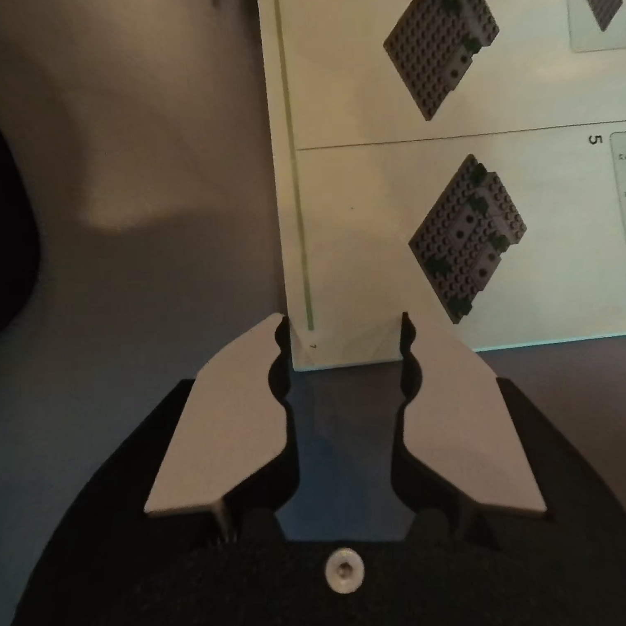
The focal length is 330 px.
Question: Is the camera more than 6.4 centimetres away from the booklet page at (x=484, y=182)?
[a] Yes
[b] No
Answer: a

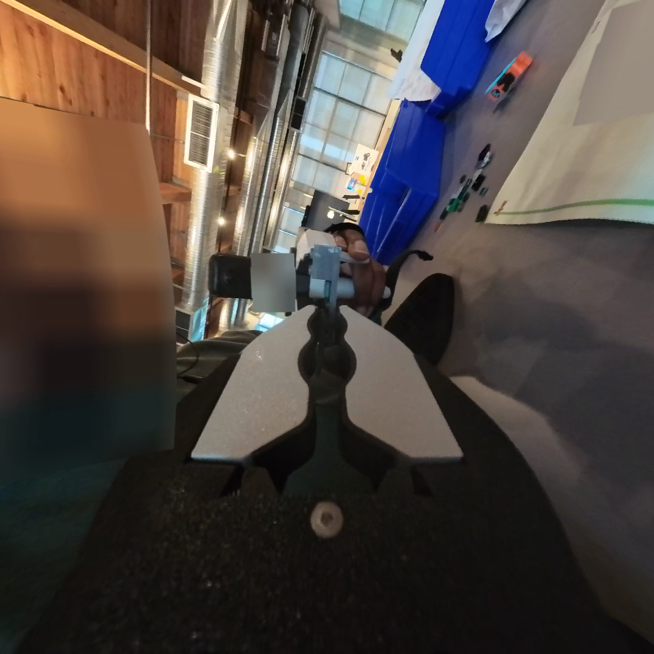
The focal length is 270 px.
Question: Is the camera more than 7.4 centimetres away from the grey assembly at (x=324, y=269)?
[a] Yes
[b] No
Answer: a

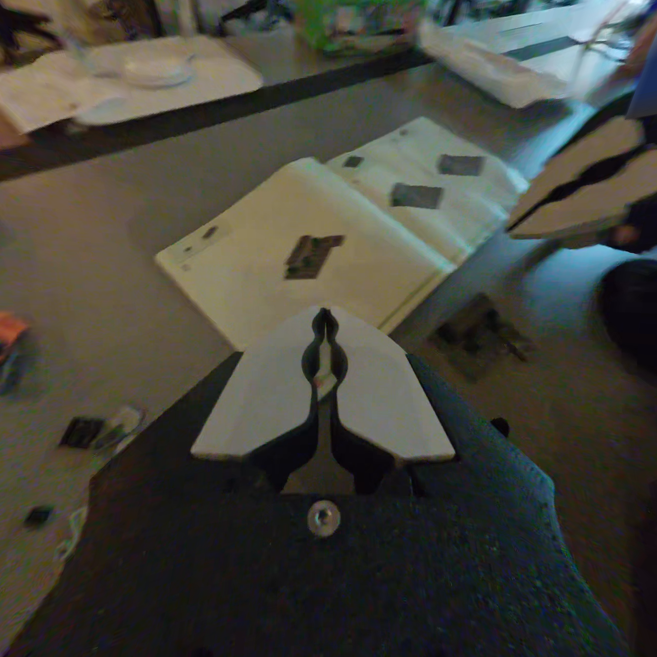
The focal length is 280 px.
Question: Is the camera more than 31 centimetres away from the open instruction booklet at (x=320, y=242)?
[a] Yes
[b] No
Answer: b

